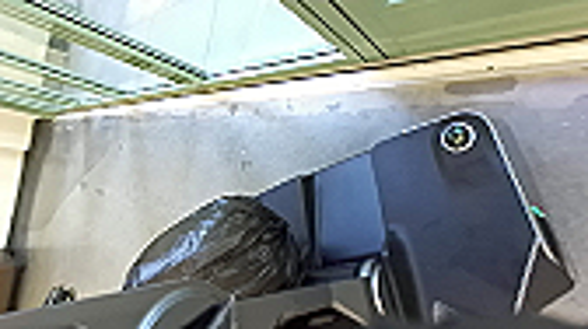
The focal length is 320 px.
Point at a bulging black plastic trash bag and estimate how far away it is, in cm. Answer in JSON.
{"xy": [229, 246], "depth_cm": 53.1}
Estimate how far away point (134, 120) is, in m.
2.105
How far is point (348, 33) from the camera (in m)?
0.840
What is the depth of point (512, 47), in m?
0.764
